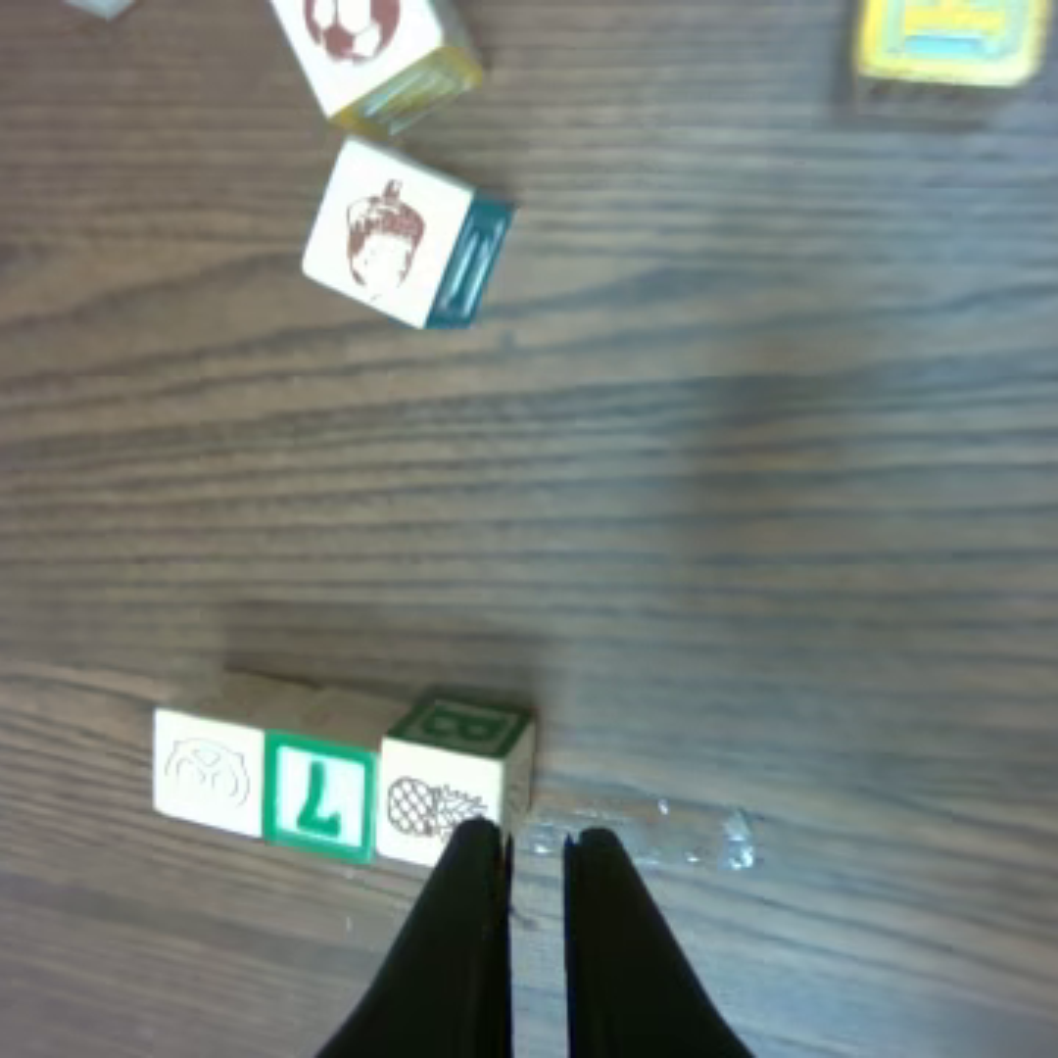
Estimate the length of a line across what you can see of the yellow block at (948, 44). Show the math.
Actual size ≈ 3.1 cm
Endpoints: (859, 44), (1041, 44)
Size in pixels = 1041 - 859 = 182 px
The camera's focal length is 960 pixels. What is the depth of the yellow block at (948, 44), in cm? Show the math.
Depth = focal length · actual size / size in pixels = 960 · 3.1 / 182 = 16.4 cm
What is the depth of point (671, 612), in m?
0.231
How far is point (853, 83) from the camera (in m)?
0.201
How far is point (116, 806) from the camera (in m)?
0.282
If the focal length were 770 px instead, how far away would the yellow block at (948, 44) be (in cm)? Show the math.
Depth = focal length · actual size / size in pixels = 770 · 3.1 / 182 = 13.1 cm
